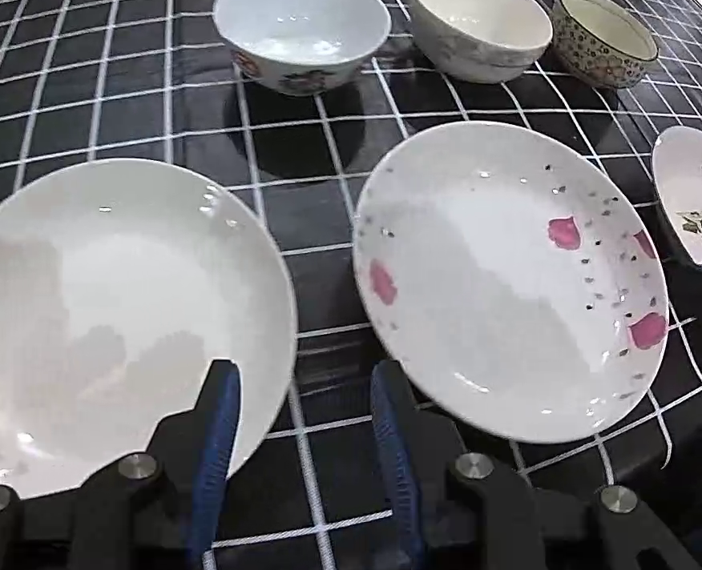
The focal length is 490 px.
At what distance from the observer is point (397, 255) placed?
0.251 metres

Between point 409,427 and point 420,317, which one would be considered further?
point 420,317

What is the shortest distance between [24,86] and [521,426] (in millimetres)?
384

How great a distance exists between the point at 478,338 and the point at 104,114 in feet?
0.875

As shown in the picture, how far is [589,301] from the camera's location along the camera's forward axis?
0.261 meters

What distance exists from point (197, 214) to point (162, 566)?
7.43 inches

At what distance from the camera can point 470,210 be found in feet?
0.901

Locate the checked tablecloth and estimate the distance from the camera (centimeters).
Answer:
[71,83], 28.6 centimeters

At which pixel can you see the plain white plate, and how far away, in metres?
(111, 323), 0.214 metres

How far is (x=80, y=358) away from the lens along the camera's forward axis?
0.203 meters

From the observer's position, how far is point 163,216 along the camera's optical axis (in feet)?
0.746

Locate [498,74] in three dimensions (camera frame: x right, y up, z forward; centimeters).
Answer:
(10.6, 14.3, 30.8)

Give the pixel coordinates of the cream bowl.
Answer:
(480, 23)

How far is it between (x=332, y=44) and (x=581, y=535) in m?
0.323

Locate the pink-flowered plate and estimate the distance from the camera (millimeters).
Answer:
[512, 275], 263 millimeters

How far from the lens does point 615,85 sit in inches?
13.51

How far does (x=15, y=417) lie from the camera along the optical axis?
0.181 m

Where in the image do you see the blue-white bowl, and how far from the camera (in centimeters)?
(301,31), 30.7 centimeters

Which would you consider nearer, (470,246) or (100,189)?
(100,189)

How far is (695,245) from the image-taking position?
0.977 ft

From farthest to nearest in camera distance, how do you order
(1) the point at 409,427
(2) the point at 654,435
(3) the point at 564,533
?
(2) the point at 654,435, (1) the point at 409,427, (3) the point at 564,533

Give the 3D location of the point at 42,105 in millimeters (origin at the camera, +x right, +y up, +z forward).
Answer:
(-214, 123, 275)

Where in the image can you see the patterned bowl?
(604,39)
